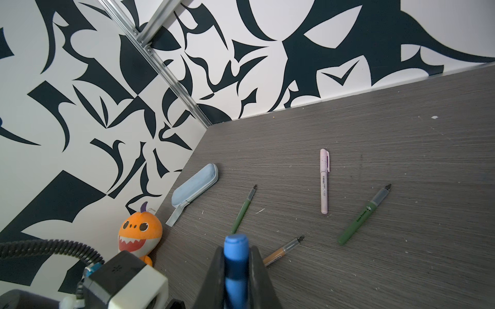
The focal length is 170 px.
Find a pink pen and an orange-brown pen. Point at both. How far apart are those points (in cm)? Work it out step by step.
Pink pen: pixel (324, 182), depth ≈ 33.9 cm
Orange-brown pen: pixel (284, 250), depth ≈ 30.9 cm
Gap in the image plane ≈ 14.0 cm
Depth gap = 33.9 - 30.9 = 3.0 cm
Distance = √(gap in the image plane² + depth gap²) = √(14.0² + 3.0²) = 14.3 cm
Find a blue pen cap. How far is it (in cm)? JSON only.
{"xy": [236, 244], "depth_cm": 8.5}
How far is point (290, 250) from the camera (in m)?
0.310
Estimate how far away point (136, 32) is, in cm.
62.7
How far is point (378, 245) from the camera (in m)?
0.248
